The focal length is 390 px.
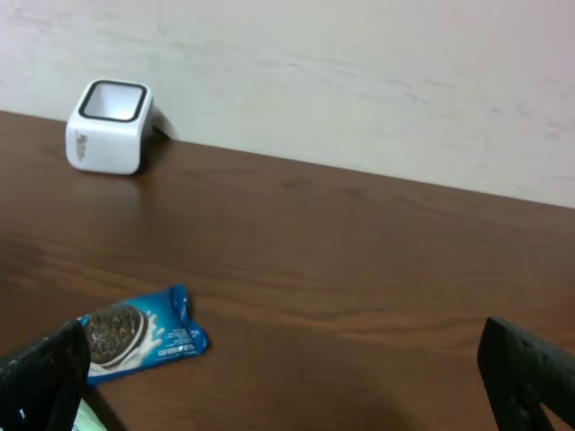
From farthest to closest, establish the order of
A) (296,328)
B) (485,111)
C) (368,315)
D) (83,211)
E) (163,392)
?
(485,111) > (83,211) > (368,315) > (296,328) > (163,392)

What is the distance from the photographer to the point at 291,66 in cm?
54.5

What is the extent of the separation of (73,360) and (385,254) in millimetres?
378

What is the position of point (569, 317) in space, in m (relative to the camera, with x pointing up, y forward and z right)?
(-0.102, 0.391, 0.281)

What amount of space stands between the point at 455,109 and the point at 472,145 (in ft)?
0.213

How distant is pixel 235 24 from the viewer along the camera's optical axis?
0.521 meters

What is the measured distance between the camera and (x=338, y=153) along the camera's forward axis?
607 millimetres

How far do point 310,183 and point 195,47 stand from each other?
24.9 cm

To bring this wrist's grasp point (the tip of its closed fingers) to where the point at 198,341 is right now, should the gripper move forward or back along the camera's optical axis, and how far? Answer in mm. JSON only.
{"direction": "forward", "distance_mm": 179}

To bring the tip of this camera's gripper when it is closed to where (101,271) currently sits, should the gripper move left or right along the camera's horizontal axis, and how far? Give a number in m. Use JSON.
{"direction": "left", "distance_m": 0.161}

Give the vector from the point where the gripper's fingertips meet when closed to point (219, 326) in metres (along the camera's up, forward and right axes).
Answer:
(-0.054, 0.213, -0.051)

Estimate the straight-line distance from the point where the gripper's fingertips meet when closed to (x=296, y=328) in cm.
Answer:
23.2

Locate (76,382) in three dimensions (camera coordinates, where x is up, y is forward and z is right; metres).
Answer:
(-0.038, 0.087, -0.049)

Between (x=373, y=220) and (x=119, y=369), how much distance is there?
338 millimetres

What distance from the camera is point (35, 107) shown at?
58.9 centimetres

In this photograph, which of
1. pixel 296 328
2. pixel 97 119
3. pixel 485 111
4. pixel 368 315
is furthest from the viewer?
pixel 485 111

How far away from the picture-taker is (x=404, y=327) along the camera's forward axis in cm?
34.0

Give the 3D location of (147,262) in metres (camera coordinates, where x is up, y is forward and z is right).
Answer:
(-0.044, 0.356, -0.129)

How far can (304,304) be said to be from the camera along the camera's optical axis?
344 millimetres

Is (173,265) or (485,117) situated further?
(485,117)

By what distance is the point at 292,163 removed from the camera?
23.69 inches

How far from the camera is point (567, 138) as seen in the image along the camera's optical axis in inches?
22.90

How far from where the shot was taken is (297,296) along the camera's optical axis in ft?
1.154

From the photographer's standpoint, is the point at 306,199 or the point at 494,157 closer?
the point at 306,199

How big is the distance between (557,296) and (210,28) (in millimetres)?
532

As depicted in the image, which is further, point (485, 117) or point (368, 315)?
point (485, 117)
